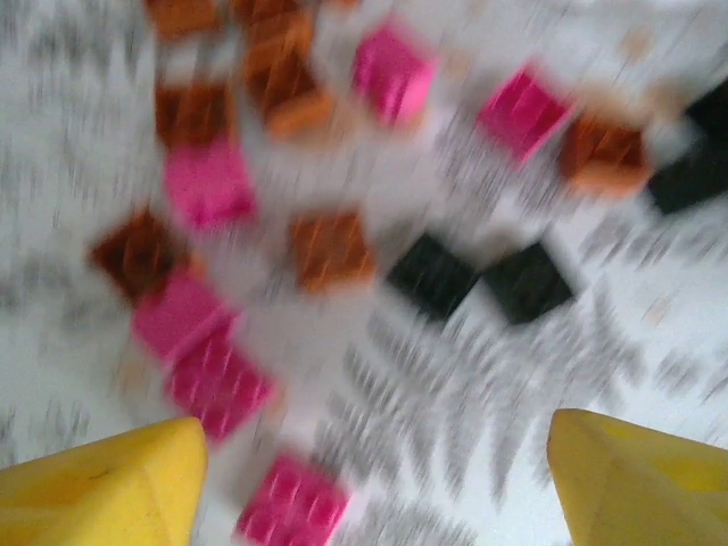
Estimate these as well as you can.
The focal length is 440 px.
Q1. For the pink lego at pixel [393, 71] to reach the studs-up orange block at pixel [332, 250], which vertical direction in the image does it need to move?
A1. down

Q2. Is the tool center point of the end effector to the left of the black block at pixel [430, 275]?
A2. yes

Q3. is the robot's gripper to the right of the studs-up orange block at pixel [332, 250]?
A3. yes

